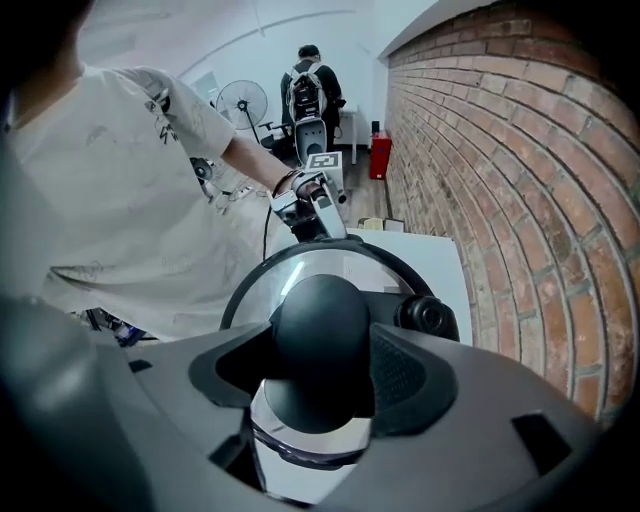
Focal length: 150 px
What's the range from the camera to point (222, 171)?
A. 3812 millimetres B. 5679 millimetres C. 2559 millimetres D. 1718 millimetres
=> C. 2559 millimetres
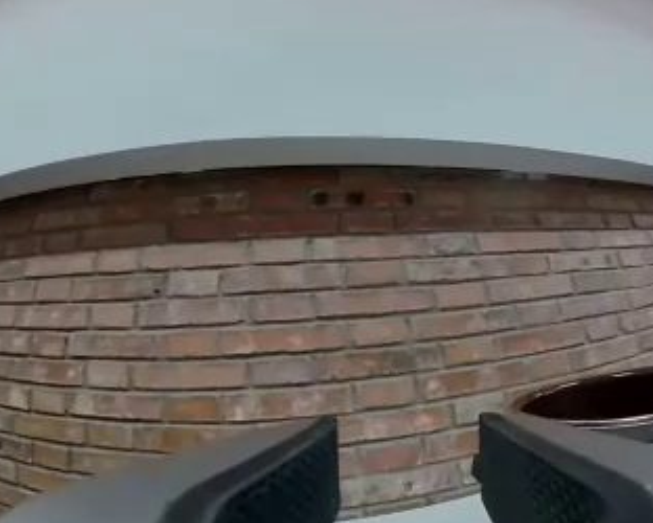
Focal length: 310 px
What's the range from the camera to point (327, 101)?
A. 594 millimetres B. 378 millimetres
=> A. 594 millimetres
